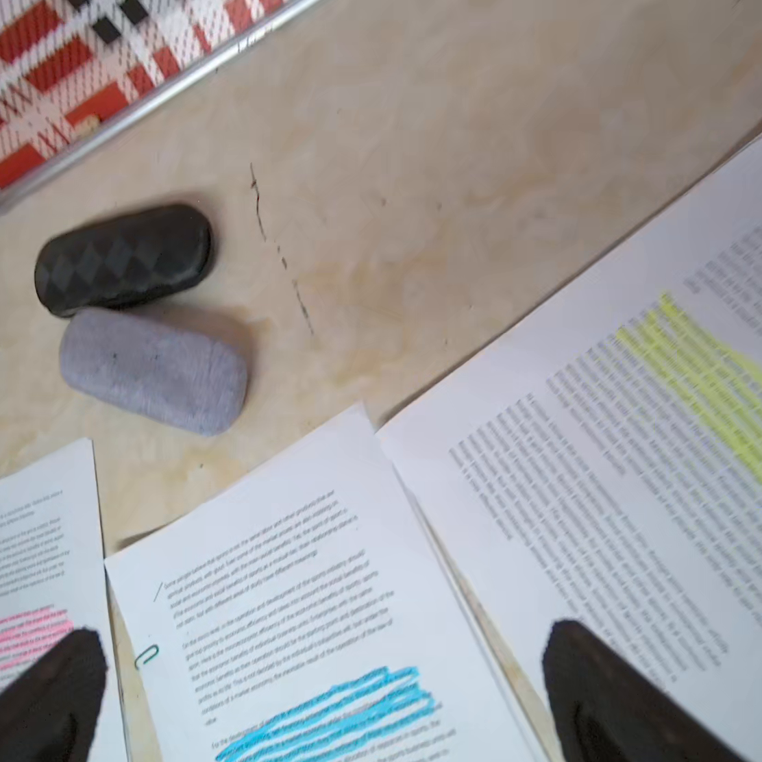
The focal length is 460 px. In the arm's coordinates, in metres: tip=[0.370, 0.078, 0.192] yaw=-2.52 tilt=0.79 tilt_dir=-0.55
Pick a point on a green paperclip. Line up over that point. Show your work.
Green paperclip: pixel (146, 656)
Spot straight below the gripper: (442, 581)
Error right in the image ≈ -0.202 m
Error up in the image ≈ -0.054 m
Image right, in the arm's axes = (cos(yaw), sin(yaw)) = (cos(-2.52), sin(-2.52)) = (-0.813, -0.582)
Image up, in the arm's axes = (-sin(yaw), cos(yaw)) = (0.582, -0.813)
Move = error right · image right + error up · image up = -0.202 · (-0.813, -0.582) + (-0.054) · (0.582, -0.813) = (0.133, 0.161) m
Goal = tip + move = (0.370, 0.078) + (0.133, 0.161) = (0.503, 0.239) m
Distance to move = √(0.133² + 0.161²) = 0.209 m
Lined up before the move (within 0.02 m)? 0.209 ≥ 0.02, so no
